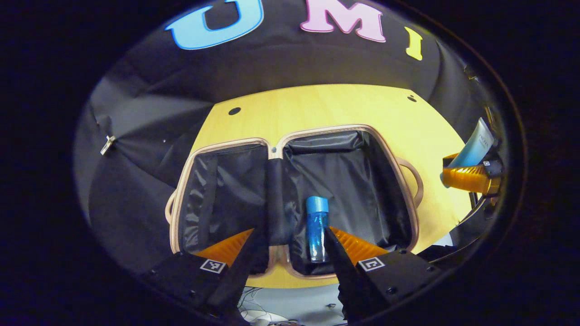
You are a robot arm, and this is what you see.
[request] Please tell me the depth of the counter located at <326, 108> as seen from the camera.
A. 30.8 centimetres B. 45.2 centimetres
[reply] B
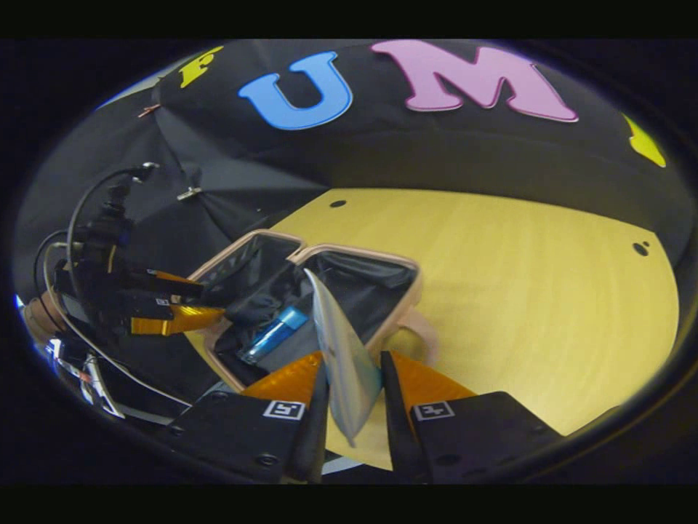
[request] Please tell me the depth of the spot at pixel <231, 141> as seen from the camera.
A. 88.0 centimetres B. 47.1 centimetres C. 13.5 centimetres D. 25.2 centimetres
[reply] B
